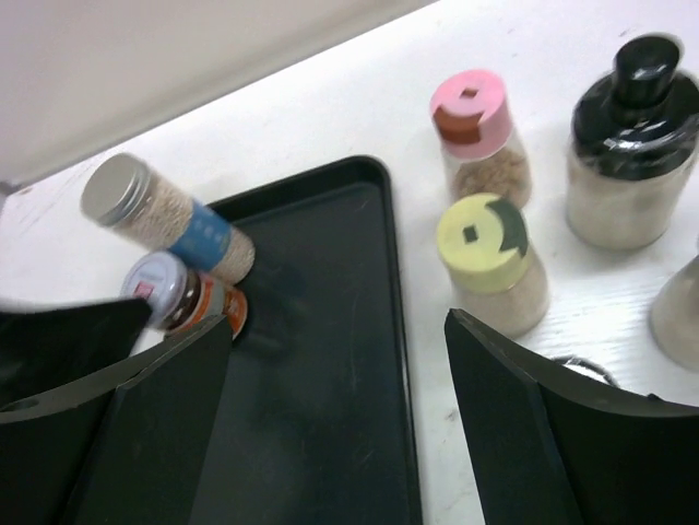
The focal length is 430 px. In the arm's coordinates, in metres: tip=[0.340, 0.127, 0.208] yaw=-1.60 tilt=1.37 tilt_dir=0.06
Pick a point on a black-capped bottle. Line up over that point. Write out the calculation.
Black-capped bottle: at (634, 142)
Going straight down, the gripper lands at: (460, 404)
Error right in the picture ≈ 0.123 m
Error up in the picture ≈ 0.095 m
Picture right, in the arm's axes = (cos(yaw), sin(yaw)) = (cos(-1.60), sin(-1.60)) = (-0.029, -1.000)
Picture up, in the arm's axes = (-sin(yaw), cos(yaw)) = (1.000, -0.029)
Move = error right · picture right + error up · picture up = 0.123 · (-0.029, -1.000) + 0.095 · (1.000, -0.029) = (0.091, -0.126) m
Target = tip + move = (0.340, 0.127) + (0.091, -0.126) = (0.431, 0.001) m
Distance to move = √(0.091² + (-0.126)²) = 0.155 m
Lined up already (within 0.02 m)? 0.155 ≥ 0.02, so no
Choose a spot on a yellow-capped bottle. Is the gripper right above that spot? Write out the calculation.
Yellow-capped bottle: at (492, 263)
Going straight down, the gripper lands at: (460, 404)
Error right in the picture ≈ 0.048 m
Error up in the picture ≈ 0.049 m
Picture right, in the arm's axes = (cos(yaw), sin(yaw)) = (cos(-1.60), sin(-1.60)) = (-0.029, -1.000)
Picture up, in the arm's axes = (-sin(yaw), cos(yaw)) = (1.000, -0.029)
Move = error right · picture right + error up · picture up = 0.048 · (-0.029, -1.000) + 0.049 · (1.000, -0.029) = (0.048, -0.049) m
Target = tip + move = (0.340, 0.127) + (0.048, -0.049) = (0.388, 0.078) m
Distance to move = √(0.048² + (-0.049)²) = 0.069 m
Lined up (within 0.02 m)? 0.069 ≥ 0.02, so no
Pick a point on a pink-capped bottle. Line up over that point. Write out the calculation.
Pink-capped bottle: at (481, 137)
Going straight down, the gripper lands at: (460, 404)
Error right in the picture ≈ 0.054 m
Error up in the picture ≈ 0.139 m
Picture right, in the arm's axes = (cos(yaw), sin(yaw)) = (cos(-1.60), sin(-1.60)) = (-0.029, -1.000)
Picture up, in the arm's axes = (-sin(yaw), cos(yaw)) = (1.000, -0.029)
Move = error right · picture right + error up · picture up = 0.054 · (-0.029, -1.000) + 0.139 · (1.000, -0.029) = (0.137, -0.058) m
Target = tip + move = (0.340, 0.127) + (0.137, -0.058) = (0.477, 0.069) m
Distance to move = √(0.137² + (-0.058)²) = 0.149 m
Lined up already (within 0.02 m)? 0.149 ≥ 0.02, so no
